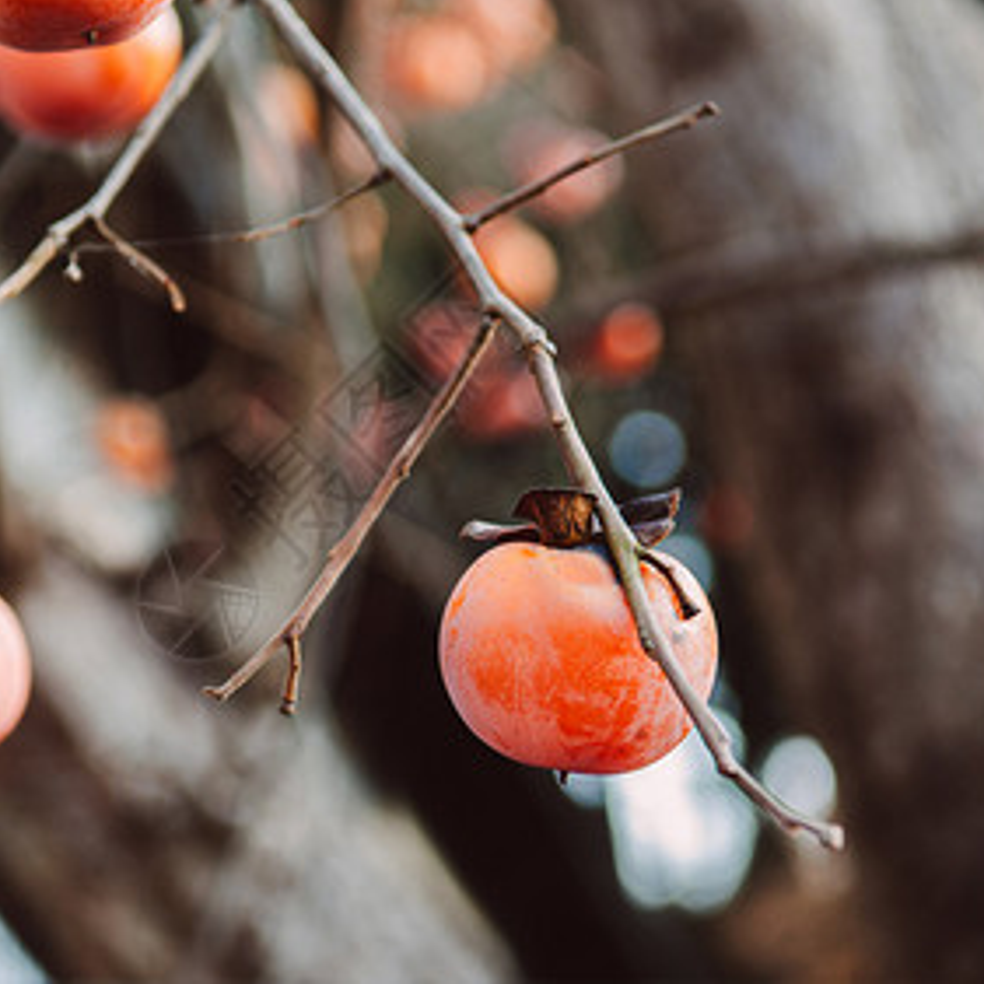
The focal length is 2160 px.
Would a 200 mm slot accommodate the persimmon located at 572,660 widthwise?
yes
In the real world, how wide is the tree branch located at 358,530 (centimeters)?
Measured across, the tree branch located at 358,530 comes to 0.5 cm.
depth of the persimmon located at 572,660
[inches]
Looking through the camera, the persimmon located at 572,660 is about 20.7 in away.
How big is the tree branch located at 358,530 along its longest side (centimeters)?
The estimate for the length of the tree branch located at 358,530 is 11.1 cm.
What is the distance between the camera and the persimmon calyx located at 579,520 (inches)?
From where the picture was taken, the persimmon calyx located at 579,520 is about 21.5 in away.
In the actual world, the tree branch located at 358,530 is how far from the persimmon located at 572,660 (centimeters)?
The vector from the tree branch located at 358,530 to the persimmon located at 572,660 has a length of 6.5 cm.
